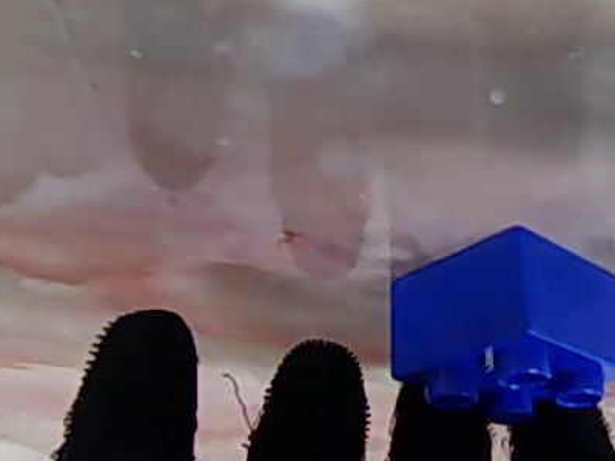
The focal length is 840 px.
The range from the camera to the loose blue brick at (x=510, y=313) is 12.4 cm.
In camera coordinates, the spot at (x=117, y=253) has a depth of 16.2 cm.
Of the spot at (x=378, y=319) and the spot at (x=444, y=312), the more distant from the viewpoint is the spot at (x=378, y=319).
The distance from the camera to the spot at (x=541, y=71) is 10.9 cm.
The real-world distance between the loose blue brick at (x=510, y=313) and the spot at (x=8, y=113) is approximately 7.7 cm.
